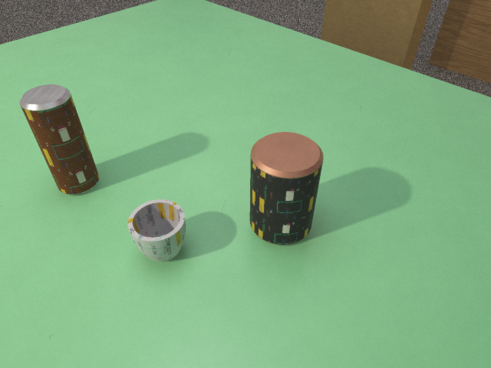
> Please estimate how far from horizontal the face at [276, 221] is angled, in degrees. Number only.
90
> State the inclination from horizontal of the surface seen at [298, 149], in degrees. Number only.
0
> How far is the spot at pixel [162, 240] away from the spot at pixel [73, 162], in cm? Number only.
16.9
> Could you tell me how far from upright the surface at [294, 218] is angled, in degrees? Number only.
0
